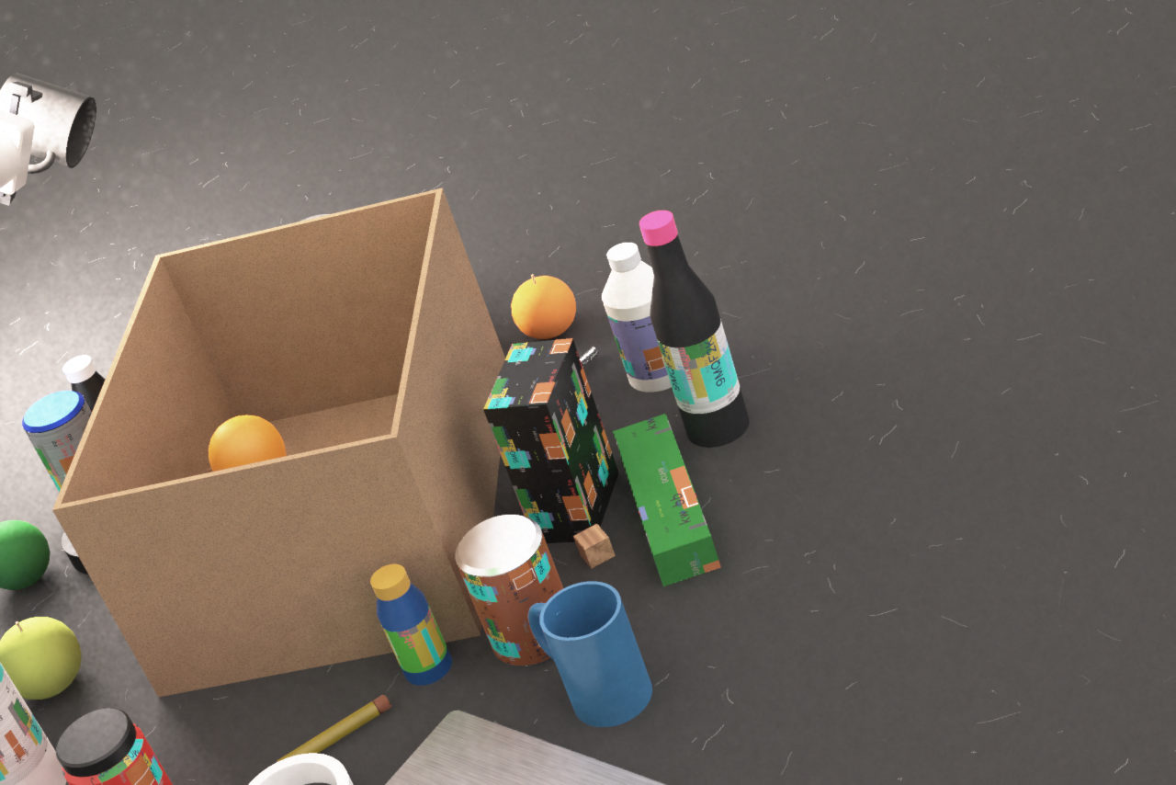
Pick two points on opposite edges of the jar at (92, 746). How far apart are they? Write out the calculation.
True size ~ 7.3 cm
Edge pixels: (56, 746), (150, 746)
Size in the image = 150 - 56 = 94 px
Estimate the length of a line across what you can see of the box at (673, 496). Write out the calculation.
True size ~ 5.2 cm
Edge pixels: (637, 509), (694, 490)
Size in the image = sqrt((694 - 637)**2 + (509 - 490)**2) = 60 px
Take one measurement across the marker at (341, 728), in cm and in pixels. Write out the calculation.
True size ~ 8.3 cm
Edge pixels: (301, 754), (388, 700)
Size in the image = sqrt((388 - 301)**2 + (754 - 700)**2) = 102 px
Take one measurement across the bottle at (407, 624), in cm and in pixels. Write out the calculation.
True size ~ 4.1 cm
Edge pixels: (386, 634), (431, 614)
Size in the image = sqrt((431 - 386)**2 + (634 - 614)**2) = 49 px
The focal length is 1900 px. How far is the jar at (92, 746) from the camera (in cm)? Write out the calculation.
Distance from the camera = focal length * true size / size in the image = 1900 * 7.3 / 94 = 147.6 cm
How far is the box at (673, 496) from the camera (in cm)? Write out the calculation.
Distance from the camera = focal length * true size / size in the image = 1900 * 5.2 / 60 = 164.7 cm
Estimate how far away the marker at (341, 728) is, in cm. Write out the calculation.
Distance from the camera = focal length * true size / size in the image = 1900 * 8.3 / 102 = 154.6 cm
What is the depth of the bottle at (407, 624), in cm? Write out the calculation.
Distance from the camera = focal length * true size / size in the image = 1900 * 4.1 / 49 = 159.0 cm
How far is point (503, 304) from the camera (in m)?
2.065
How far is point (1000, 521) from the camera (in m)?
1.567
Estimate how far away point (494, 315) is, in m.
2.051
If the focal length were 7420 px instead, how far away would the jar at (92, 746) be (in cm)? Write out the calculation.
Distance from the camera = focal length * true size / size in the image = 7420 * 7.3 / 94 = 576.2 cm
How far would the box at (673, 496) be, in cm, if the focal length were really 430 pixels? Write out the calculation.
Distance from the camera = focal length * true size / size in the image = 430 * 5.2 / 60 = 37.3 cm
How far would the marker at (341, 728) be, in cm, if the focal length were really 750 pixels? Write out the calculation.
Distance from the camera = focal length * true size / size in the image = 750 * 8.3 / 102 = 61.0 cm
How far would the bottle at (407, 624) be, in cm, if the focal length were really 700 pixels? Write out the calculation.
Distance from the camera = focal length * true size / size in the image = 700 * 4.1 / 49 = 58.6 cm
